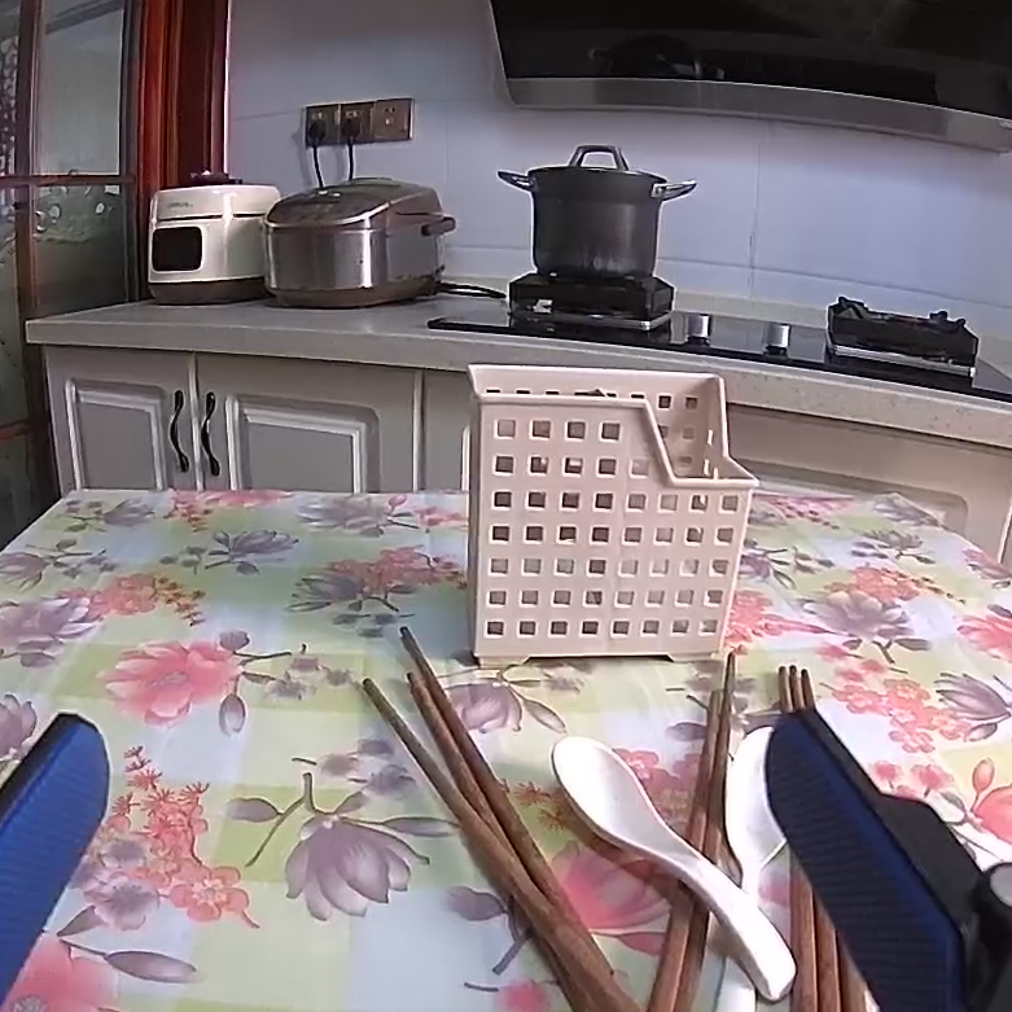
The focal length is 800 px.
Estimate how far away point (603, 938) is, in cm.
25.0
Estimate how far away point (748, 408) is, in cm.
85.2
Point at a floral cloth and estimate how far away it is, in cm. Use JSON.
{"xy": [183, 683], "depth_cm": 40.2}
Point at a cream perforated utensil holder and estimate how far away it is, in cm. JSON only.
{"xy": [598, 521], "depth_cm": 40.0}
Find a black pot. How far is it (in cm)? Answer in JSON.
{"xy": [598, 217], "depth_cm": 107.0}
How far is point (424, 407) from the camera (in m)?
1.031
